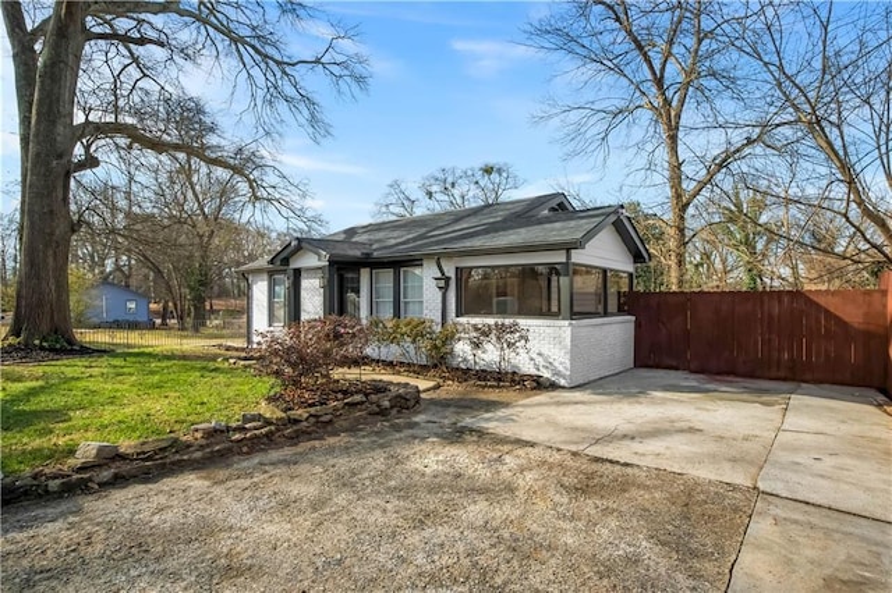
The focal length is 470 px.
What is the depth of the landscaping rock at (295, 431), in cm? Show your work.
Endpoints: (284, 437), (307, 425)
Real size: about 30.6 cm
Apparent size = sqrt((307 - 284)^2 + (437 - 425)^2) = 26 px
Distance from the camera = focal length * real size / apparent size = 470 * 30.6 / 26 = 553.2 cm
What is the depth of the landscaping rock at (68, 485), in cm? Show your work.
Endpoints: (46, 489), (90, 480)
Real size: about 38.3 cm
Apparent size = sqrt((90 - 46)^2 + (489 - 480)^2) = 45 px
Distance from the camera = focal length * real size / apparent size = 470 * 38.3 / 45 = 400.0 cm
